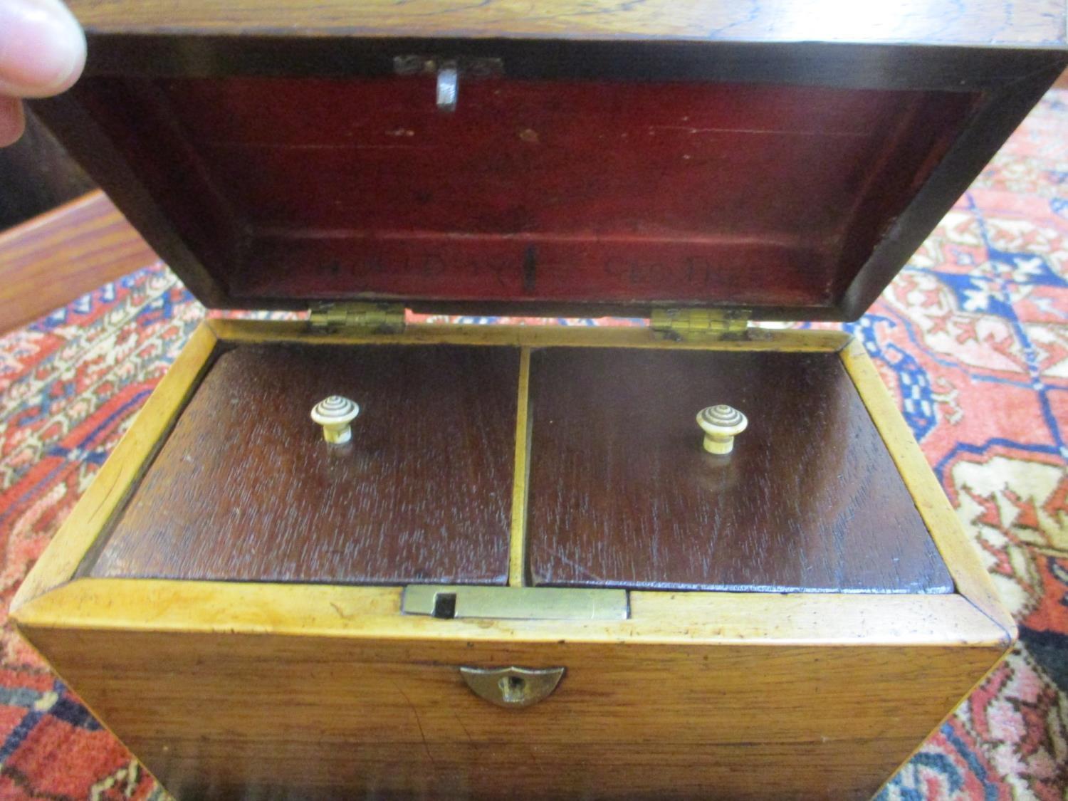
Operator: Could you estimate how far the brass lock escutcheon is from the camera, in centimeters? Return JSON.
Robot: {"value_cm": 20.7}
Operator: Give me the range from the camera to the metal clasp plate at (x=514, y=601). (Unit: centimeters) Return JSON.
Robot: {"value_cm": 20.2}
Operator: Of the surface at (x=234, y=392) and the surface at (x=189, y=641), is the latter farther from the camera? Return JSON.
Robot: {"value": false}
